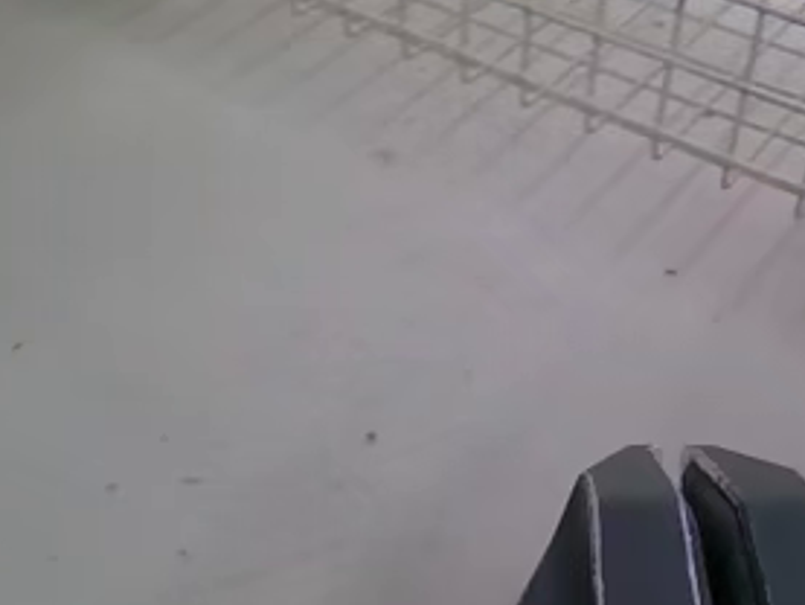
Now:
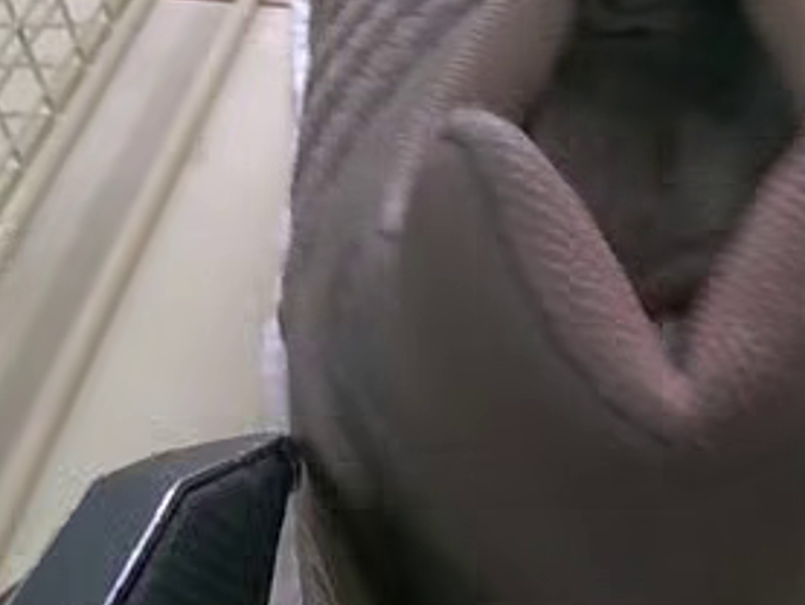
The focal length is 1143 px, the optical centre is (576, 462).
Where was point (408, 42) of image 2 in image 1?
out of view
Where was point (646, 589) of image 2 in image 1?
out of view
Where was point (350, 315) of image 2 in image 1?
out of view
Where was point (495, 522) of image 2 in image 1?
out of view
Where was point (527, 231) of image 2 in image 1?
out of view
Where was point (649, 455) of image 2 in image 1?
out of view
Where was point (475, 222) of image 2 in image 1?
out of view
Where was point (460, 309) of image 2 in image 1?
out of view
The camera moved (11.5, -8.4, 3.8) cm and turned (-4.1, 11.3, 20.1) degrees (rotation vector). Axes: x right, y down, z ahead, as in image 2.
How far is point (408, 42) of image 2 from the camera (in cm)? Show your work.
Same point in image 1: out of view, so can't triangulate
Depth ≈ 10.9 cm
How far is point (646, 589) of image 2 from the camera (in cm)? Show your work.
Same point in image 1: out of view, so can't triangulate
Depth ≈ 7.3 cm
